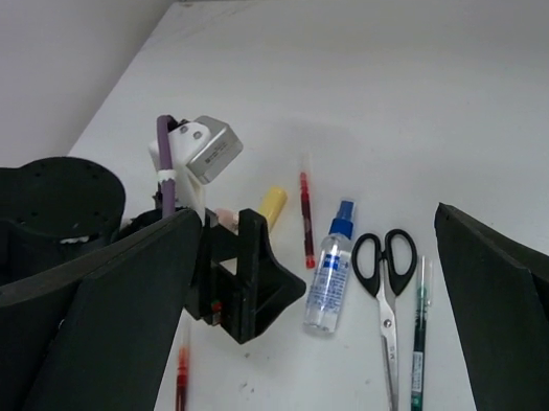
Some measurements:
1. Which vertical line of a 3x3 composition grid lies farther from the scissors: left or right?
left
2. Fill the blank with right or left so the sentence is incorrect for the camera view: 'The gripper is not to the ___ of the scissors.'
left
